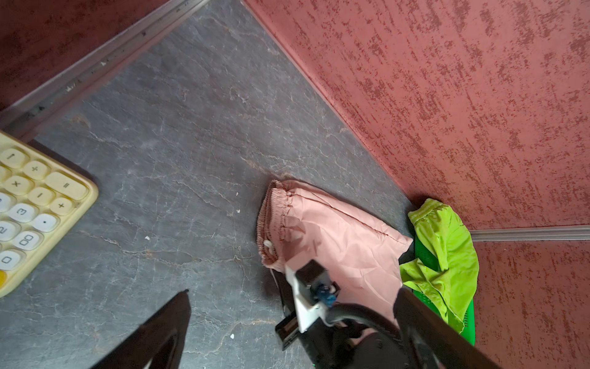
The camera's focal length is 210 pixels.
How far away does the pink shorts at (x=345, y=236) sit from the point where this was shot in cm? -> Around 49.4 cm
Which one is farther, camera-wise: the surface at (x=345, y=269) or the surface at (x=133, y=170)? -> The surface at (x=345, y=269)
distance from camera to the surface at (x=158, y=254) in cm? -> Around 28.7 cm
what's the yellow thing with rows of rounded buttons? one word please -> keyboard
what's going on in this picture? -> a robot gripper is over a grey marbled surface with a piece of pink clothing, a yellow keyboard at the left edge and some bright green fabric on the right.
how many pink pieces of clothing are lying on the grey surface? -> just one
